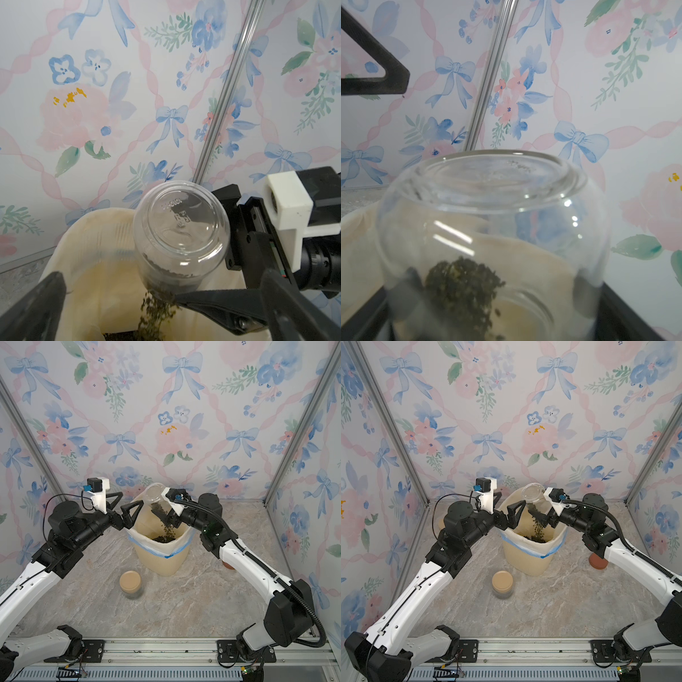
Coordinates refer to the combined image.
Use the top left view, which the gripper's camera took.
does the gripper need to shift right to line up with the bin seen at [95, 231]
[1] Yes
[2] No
2

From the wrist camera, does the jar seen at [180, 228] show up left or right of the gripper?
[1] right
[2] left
1

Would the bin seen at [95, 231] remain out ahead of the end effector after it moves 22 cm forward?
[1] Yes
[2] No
2

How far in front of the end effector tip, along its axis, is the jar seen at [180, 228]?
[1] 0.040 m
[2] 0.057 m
2

